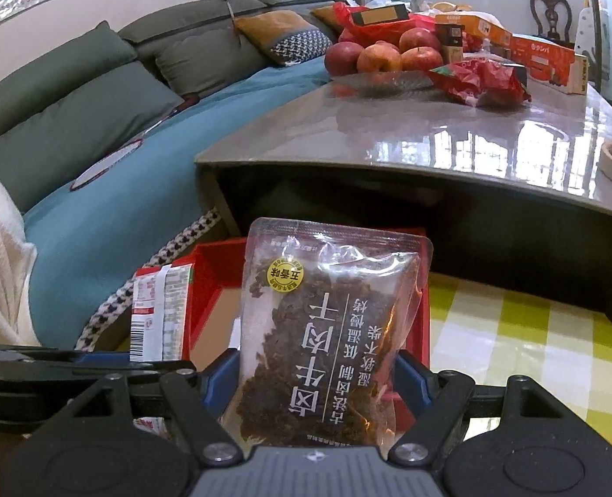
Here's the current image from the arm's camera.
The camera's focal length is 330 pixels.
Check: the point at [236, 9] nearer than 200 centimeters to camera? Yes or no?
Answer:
yes
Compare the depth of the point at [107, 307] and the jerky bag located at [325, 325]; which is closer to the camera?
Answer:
The jerky bag located at [325, 325] is nearer the lens.
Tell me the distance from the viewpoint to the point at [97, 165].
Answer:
About 72.5 centimeters from the camera.
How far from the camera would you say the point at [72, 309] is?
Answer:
It's about 31.3 centimeters away.
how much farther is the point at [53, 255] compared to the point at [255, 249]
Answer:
Roughly 18.7 centimeters farther from the camera.
